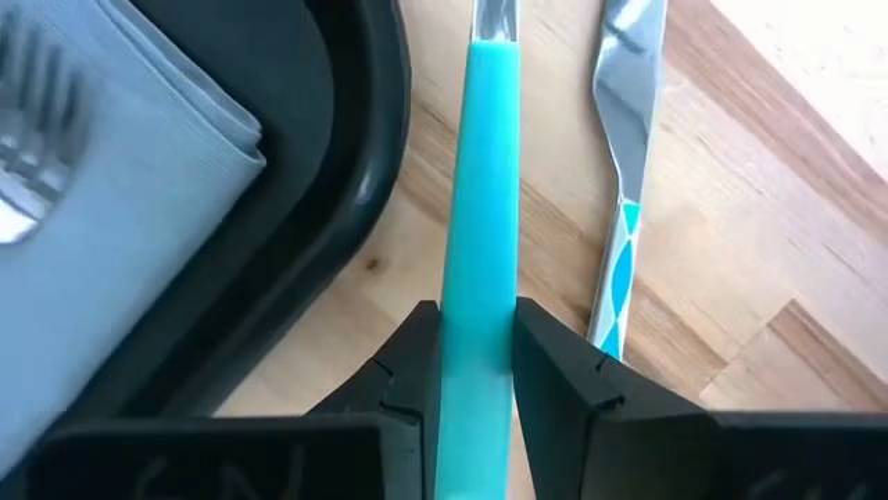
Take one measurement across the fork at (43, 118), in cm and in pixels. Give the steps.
Real span ≈ 4.9 cm
Edges: (43, 36), (43, 222)
Span in pixels = 222 − 36 = 186 px
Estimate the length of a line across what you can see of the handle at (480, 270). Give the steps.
Real span ≈ 1.6 cm
Edges: (446, 269), (516, 272)
Span in pixels = √((516 − 446)² + (272 − 269)²) = 70 px
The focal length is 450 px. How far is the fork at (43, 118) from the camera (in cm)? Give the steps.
Distance from the camera = focal length × real span ÷ span in pixels = 450 × 4.9 ÷ 186 = 11.9 cm
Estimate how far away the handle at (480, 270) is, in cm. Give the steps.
Distance from the camera = focal length × real span ÷ span in pixels = 450 × 1.6 ÷ 70 = 10.3 cm
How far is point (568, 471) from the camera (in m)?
0.074
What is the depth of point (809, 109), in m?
0.140
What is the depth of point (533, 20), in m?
0.132
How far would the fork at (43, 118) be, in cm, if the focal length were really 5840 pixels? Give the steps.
Distance from the camera = focal length × real span ÷ span in pixels = 5840 × 4.9 ÷ 186 = 153.8 cm
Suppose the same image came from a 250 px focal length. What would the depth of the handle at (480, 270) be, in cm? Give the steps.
Distance from the camera = focal length × real span ÷ span in pixels = 250 × 1.6 ÷ 70 = 5.7 cm
